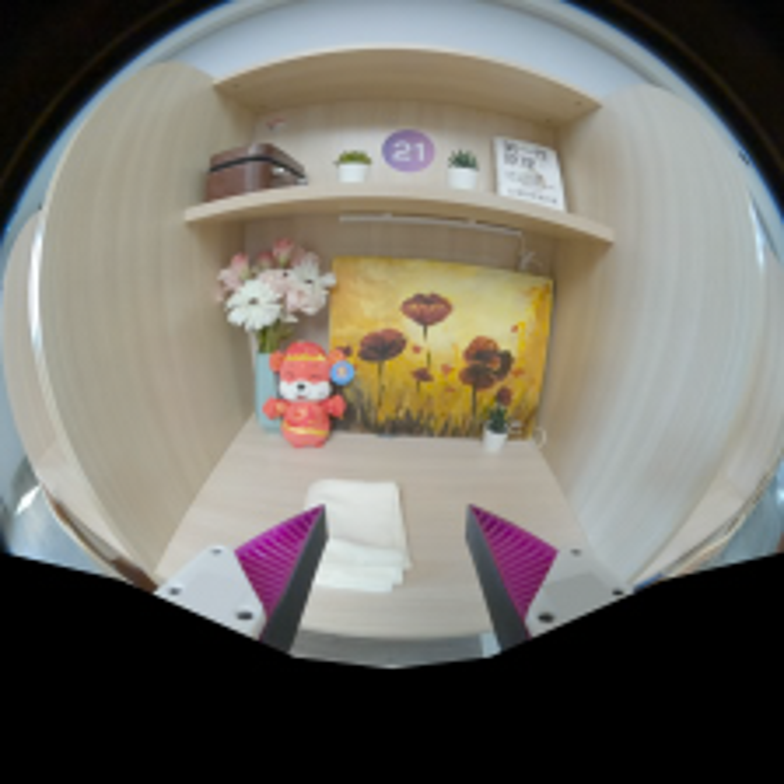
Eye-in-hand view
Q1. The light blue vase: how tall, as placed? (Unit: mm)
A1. 196 mm

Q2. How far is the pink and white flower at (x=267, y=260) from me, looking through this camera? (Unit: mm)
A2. 556 mm

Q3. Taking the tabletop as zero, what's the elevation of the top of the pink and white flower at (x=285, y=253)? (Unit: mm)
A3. 424 mm

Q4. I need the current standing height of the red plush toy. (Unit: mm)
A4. 206 mm

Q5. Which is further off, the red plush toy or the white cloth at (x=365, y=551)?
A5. The red plush toy

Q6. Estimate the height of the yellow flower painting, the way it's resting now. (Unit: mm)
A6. 372 mm

